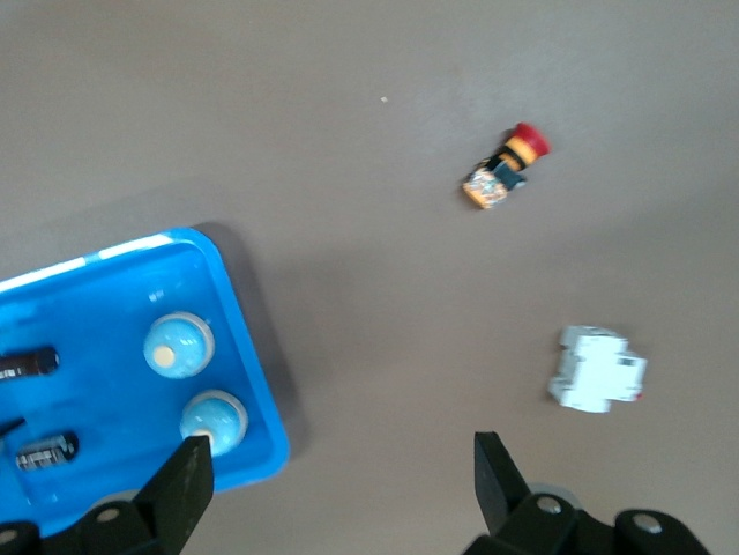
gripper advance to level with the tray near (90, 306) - 287mm.
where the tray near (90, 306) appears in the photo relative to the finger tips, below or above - Above.
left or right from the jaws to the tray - Left.
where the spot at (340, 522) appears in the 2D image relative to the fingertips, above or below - Below.
